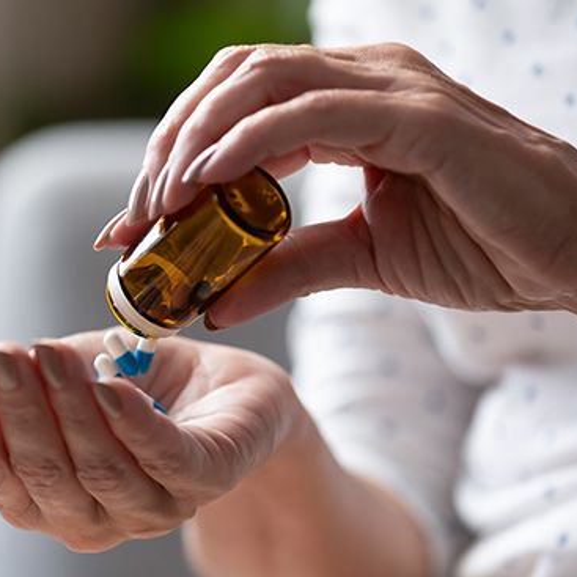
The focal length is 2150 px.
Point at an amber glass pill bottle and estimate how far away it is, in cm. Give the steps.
Position in the image: (197, 255)
Opposite edges: (117, 319), (279, 187)
Apparent span = √((279 - 117)² + (319 - 187)²) = 209 px
Physical span ≈ 6.0 cm
Depth = focal length × physical span / apparent span = 2150 × 6.0 / 209 = 61.7 cm
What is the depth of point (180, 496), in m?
0.616
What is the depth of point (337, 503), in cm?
80.2
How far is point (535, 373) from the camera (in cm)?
80.6
